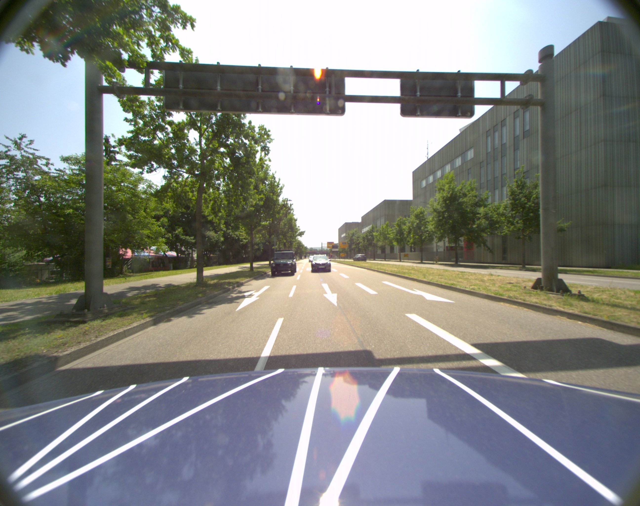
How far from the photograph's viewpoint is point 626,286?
1033cm

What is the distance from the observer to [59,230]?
15.0 metres

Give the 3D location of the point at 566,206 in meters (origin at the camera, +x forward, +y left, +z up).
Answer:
(24.13, -26.36, 5.21)

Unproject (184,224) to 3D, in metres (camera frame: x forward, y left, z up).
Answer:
(29.86, 18.17, 4.14)

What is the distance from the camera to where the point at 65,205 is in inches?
732

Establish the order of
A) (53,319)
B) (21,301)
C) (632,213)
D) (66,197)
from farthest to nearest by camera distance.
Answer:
(632,213) → (66,197) → (21,301) → (53,319)

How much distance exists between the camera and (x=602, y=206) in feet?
69.7

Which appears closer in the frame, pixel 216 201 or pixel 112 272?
pixel 216 201

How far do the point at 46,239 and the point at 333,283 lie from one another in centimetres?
1897

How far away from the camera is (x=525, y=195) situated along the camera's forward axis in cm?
2242

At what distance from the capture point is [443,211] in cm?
2938

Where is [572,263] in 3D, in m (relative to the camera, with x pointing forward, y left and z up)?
(23.57, -26.40, -0.84)

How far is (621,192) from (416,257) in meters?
37.4

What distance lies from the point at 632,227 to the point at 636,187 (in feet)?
12.7

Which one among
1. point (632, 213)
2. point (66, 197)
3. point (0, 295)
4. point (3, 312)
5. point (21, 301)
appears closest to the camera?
point (3, 312)

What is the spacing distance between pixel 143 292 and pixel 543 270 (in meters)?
14.7

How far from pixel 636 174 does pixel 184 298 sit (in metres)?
38.5

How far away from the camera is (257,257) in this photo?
7208 cm

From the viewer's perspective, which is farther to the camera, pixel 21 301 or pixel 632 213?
pixel 632 213

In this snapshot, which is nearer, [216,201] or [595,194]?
[216,201]

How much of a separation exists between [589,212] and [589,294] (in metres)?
24.5

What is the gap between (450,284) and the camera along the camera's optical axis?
9.57 meters

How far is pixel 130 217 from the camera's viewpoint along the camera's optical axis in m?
19.9
